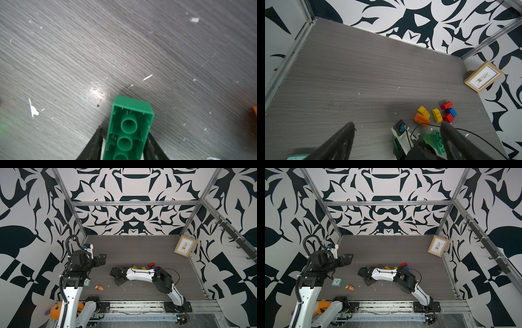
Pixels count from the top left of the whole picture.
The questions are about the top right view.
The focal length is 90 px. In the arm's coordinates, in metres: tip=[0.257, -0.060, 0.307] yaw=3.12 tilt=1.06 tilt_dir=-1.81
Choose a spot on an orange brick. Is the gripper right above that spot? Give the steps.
Orange brick: pixel (421, 119)
Going straight down, the gripper lands at: (367, 133)
Offset right in the image ≈ 0.222 m
Offset up in the image ≈ 0.049 m
Image right, in the arm's axes = (cos(yaw), sin(yaw)) = (cos(3.12), sin(3.12)) = (-1.000, 0.022)
Image up, in the arm's axes = (-sin(yaw), cos(yaw)) = (-0.022, -1.000)
Move = offset right * image right + offset up * image up = 0.222 * (-1.000, 0.022) + 0.049 * (-0.022, -1.000) = (-0.223, -0.044) m
Goal = tip + move = (0.257, -0.060) + (-0.223, -0.044) = (0.034, -0.104) m
Distance to move = sqrt((-0.223)^2 + (-0.044)^2) = 0.227 m
Lined up (within 0.02 m)? 0.227 >= 0.02, so no
